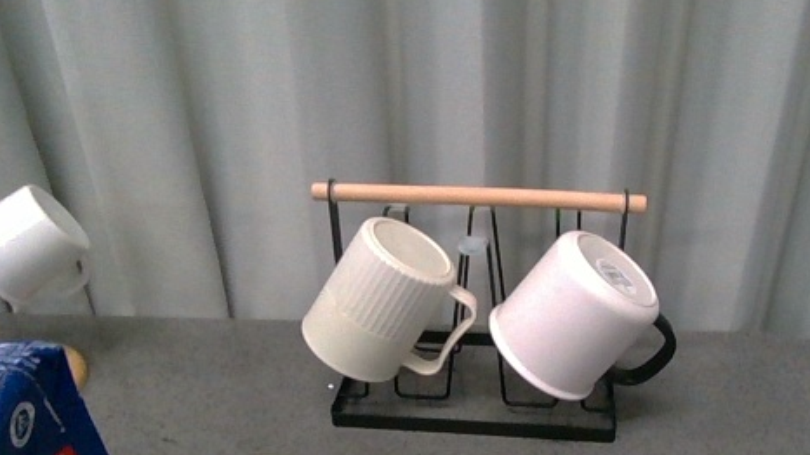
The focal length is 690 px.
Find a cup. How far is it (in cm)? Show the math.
Location: (390, 282)
Edge pixels: (351, 378), (435, 244)
Size in pixels = √((435 − 351)² + (378 − 244)²) = 158 px
True size ≈ 11.4 cm
Distance = focal length × true size / size in pixels = 690 × 11.4 / 158 = 49.8 cm
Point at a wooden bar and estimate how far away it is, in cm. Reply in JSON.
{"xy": [393, 195], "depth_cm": 52.2}
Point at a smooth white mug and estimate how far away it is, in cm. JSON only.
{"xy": [26, 249], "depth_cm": 51.7}
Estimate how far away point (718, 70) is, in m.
0.59
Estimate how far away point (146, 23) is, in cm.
55.3
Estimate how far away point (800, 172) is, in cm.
64.6
